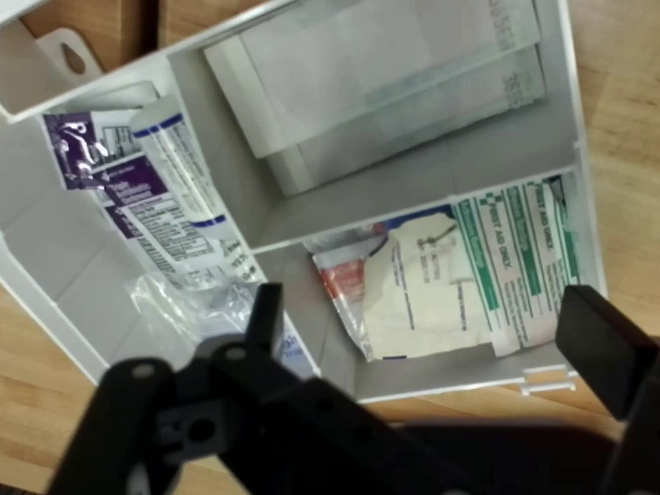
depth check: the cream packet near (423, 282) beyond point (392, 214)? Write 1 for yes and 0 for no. 1
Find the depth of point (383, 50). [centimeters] about 15.3 centimeters
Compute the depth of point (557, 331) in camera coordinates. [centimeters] about 16.1 centimeters
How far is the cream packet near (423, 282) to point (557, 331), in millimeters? about 48 millimeters
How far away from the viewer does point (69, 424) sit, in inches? about 13.7 inches
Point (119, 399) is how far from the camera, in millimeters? about 96 millimeters
